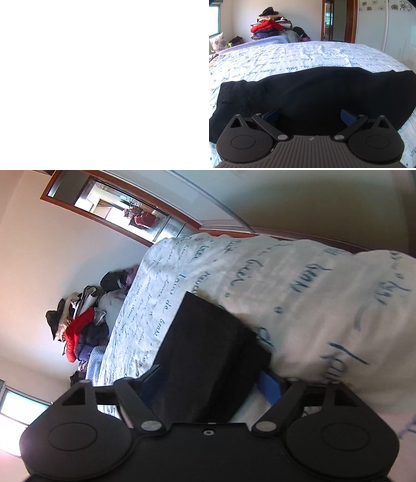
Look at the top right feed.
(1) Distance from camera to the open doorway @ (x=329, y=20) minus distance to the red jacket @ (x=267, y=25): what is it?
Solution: 2097mm
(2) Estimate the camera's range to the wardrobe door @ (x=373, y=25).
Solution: 921mm
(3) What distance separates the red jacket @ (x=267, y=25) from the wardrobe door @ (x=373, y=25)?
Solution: 1832mm
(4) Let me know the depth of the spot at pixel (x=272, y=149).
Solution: 48mm
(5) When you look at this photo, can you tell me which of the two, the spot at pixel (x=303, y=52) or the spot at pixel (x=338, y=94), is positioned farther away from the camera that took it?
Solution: the spot at pixel (x=303, y=52)
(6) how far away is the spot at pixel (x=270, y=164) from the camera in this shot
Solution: 34mm
